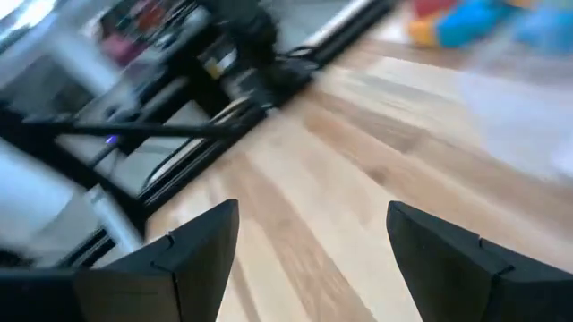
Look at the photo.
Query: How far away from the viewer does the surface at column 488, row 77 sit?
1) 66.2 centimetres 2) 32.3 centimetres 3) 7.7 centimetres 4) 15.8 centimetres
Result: 2
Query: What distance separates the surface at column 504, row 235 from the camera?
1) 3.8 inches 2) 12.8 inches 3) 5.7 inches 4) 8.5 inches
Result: 4
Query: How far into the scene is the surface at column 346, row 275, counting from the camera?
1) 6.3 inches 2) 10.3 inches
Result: 2
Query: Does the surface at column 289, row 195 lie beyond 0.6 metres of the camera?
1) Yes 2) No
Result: 2
